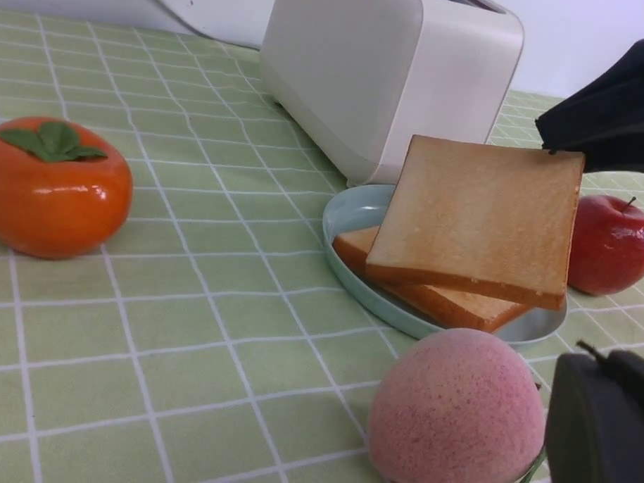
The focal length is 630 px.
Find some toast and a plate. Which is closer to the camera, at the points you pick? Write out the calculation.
Toast: at (475, 231), depth ≈ 38.5 cm
Plate: at (356, 207), depth ≈ 49.6 cm
Compare the depths: 38.5 < 49.6
Answer: toast
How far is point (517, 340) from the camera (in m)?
0.42
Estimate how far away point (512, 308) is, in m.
0.40
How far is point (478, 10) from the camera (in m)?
0.48
